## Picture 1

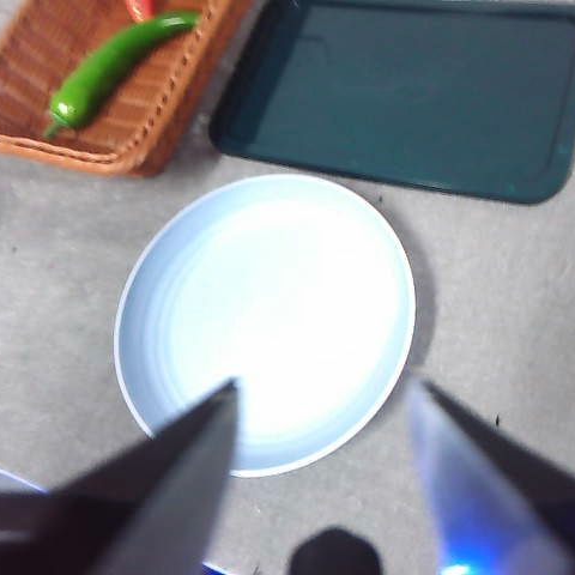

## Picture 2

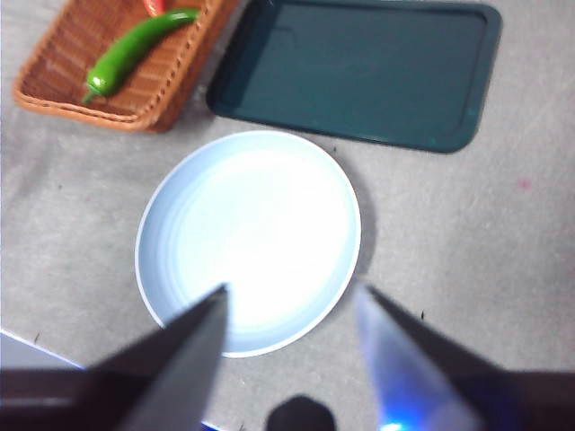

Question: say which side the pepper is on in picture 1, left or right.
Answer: left

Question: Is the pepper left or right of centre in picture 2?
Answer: left

